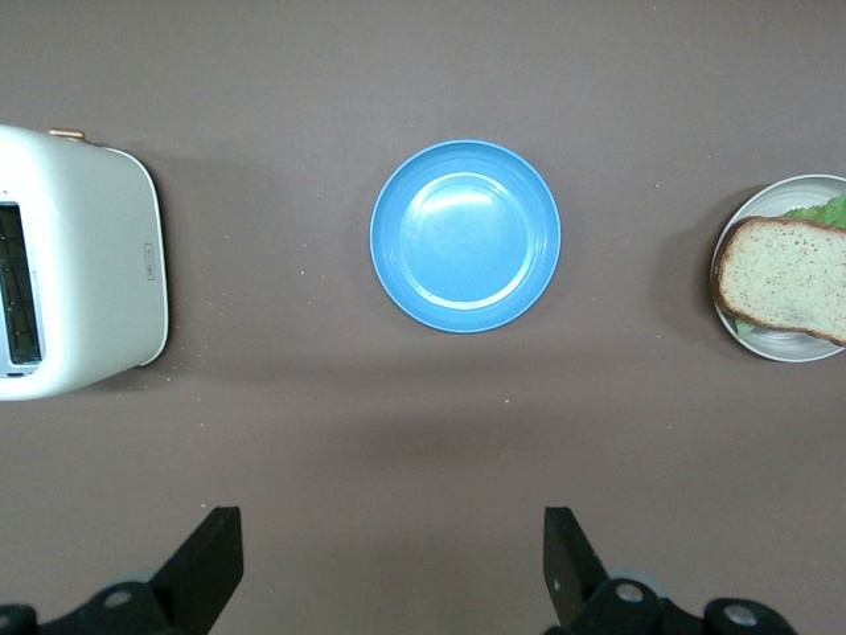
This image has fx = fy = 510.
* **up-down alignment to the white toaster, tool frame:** 71 mm up
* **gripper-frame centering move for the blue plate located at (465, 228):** 51 mm to the right; 129 mm up
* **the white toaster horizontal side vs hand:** Left
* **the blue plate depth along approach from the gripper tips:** 398 mm
